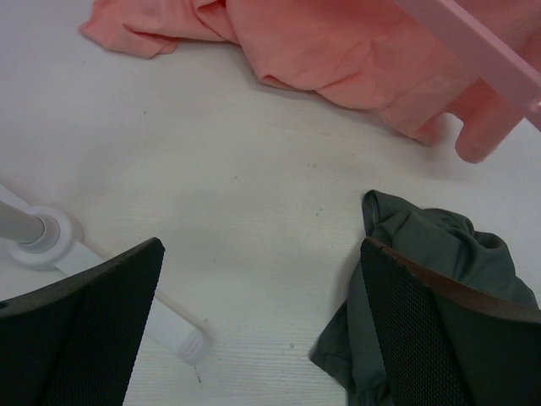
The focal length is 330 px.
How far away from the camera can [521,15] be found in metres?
0.248

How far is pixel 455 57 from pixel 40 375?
1.164 ft

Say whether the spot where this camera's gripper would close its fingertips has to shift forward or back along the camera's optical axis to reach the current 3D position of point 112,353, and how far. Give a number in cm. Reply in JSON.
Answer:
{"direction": "back", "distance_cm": 4.3}

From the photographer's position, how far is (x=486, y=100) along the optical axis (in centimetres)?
31.9

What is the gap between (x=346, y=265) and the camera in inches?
14.67

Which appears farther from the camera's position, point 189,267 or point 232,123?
point 232,123

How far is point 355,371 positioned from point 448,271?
0.435 ft

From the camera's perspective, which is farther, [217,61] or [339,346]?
[217,61]

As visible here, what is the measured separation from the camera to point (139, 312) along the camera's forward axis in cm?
12.6

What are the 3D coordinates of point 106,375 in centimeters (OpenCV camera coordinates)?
(-5.3, 5.3, 10.1)

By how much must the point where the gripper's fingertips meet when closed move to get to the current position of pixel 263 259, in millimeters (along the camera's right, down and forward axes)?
(-5, 33, 208)

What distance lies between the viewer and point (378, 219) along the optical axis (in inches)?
14.86

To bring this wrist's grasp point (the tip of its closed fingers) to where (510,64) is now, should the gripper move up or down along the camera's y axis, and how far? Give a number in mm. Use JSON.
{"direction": "up", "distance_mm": 89}

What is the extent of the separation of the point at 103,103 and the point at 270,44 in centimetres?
19.8

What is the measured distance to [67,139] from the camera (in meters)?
0.343

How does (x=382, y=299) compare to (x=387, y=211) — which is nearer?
(x=382, y=299)

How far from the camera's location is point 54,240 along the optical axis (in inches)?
11.47

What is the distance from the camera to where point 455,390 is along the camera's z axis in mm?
65

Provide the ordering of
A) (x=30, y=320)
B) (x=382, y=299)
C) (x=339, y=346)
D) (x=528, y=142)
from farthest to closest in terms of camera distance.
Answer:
(x=528, y=142), (x=339, y=346), (x=382, y=299), (x=30, y=320)

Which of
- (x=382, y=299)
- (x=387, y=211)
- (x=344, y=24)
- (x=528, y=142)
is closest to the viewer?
(x=382, y=299)

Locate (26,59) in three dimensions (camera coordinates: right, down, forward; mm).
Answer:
(-270, -158, 352)

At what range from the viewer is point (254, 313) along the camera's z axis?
1.122 feet

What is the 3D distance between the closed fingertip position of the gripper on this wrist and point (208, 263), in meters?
0.209

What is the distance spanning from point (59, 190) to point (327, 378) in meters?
0.336

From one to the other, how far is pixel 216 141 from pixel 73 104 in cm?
15.7

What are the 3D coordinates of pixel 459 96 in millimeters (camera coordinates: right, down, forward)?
(191, -113, 339)

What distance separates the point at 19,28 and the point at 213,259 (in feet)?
1.084
